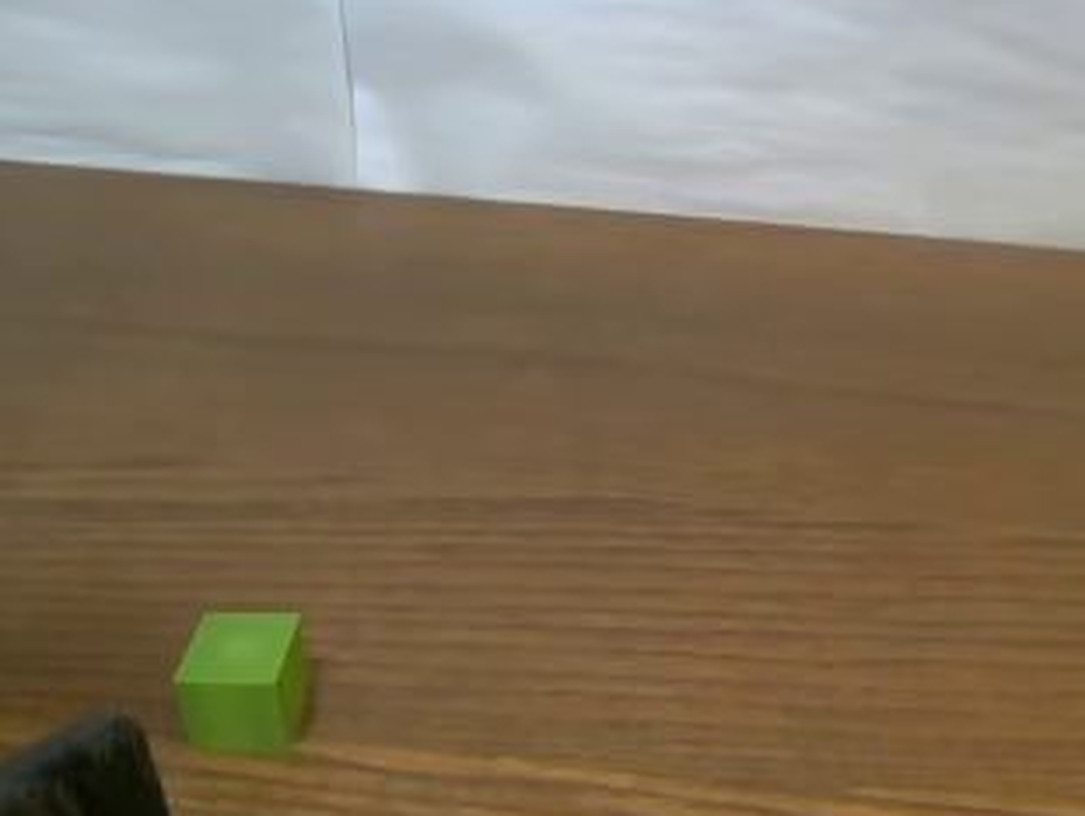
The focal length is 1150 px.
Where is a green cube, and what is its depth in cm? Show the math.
Position in the image: (243, 677)
Edge pixels: (241, 614), (241, 751)
Apparent size = 751 − 614 = 137 px
Real size ≈ 3.7 cm
Depth = focal length × real size / apparent size = 1150 × 3.7 / 137 = 31.1 cm
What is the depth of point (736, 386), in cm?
48.9
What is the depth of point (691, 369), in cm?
49.7
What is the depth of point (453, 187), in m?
0.641
